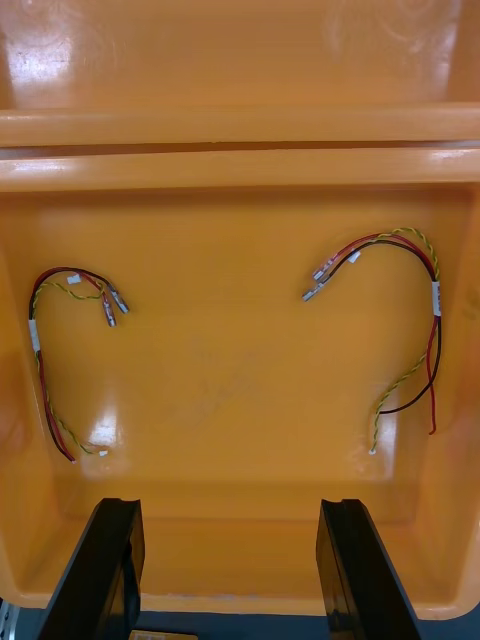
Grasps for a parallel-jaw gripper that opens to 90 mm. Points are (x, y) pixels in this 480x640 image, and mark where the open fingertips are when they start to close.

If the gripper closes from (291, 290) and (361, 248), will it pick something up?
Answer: No

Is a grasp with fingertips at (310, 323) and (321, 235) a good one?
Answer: No

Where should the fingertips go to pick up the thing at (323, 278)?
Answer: [[297, 243], [352, 295]]

